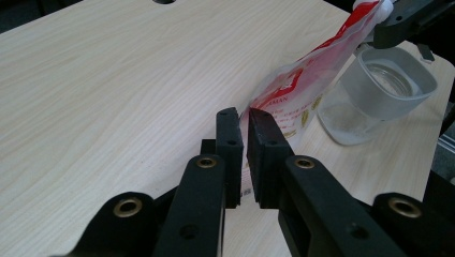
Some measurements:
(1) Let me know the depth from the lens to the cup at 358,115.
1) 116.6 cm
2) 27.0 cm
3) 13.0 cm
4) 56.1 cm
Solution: 2
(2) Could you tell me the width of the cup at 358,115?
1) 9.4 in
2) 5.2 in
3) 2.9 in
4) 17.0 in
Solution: 3
